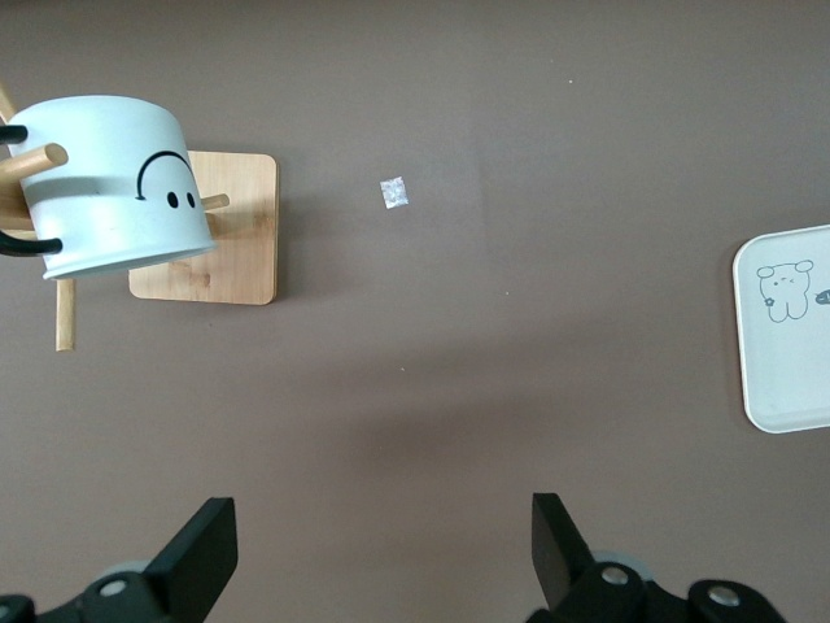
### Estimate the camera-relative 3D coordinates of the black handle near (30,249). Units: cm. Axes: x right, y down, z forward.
(-19.7, -3.4, 25.3)

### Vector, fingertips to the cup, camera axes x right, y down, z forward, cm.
(-14.9, -12.0, 10.2)

